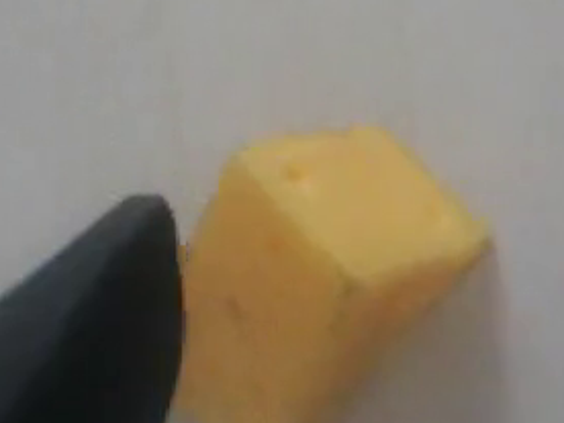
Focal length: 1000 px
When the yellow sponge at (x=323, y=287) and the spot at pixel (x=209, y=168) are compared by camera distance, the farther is the spot at pixel (x=209, y=168).
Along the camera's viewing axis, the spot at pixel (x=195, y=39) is 233 millimeters out.
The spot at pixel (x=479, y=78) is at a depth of 204 millimeters.
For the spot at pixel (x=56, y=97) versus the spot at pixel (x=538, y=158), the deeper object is the spot at pixel (x=56, y=97).
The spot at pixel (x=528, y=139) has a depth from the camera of 198 millimeters.
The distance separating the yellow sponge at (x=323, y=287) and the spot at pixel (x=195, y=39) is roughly 94 millimeters.
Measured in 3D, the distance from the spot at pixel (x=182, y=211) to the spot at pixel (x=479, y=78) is 71 millimeters.
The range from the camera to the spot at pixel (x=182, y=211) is 227 millimeters.
